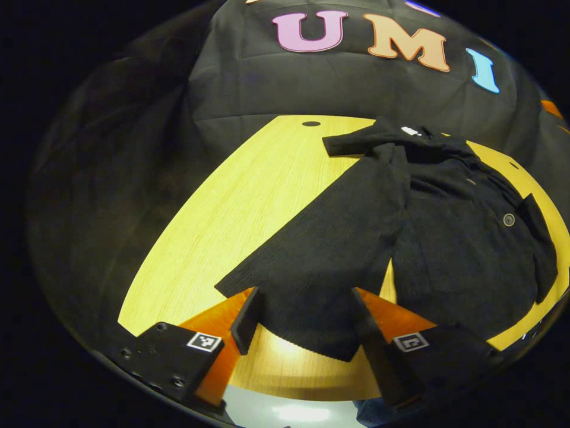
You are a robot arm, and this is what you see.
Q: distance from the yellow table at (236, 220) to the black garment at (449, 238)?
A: roughly 22.1 centimetres
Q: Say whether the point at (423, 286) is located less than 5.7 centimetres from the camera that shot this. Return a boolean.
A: false
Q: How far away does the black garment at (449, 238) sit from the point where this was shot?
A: Close to 13.1 centimetres.
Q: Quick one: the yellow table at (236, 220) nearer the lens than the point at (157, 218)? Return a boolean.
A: true
